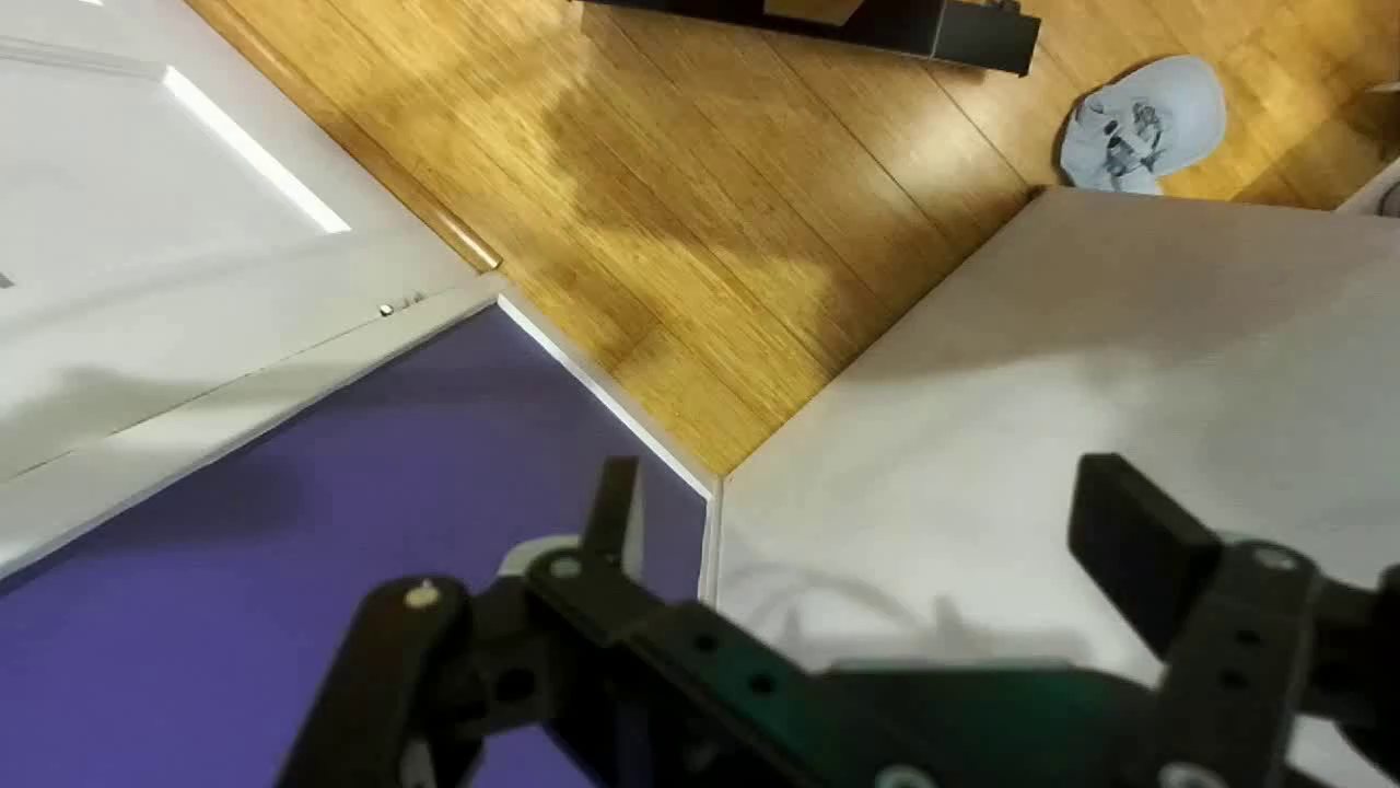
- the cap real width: 0.120 m.
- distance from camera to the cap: 0.868 m.
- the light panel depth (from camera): 0.645 m.
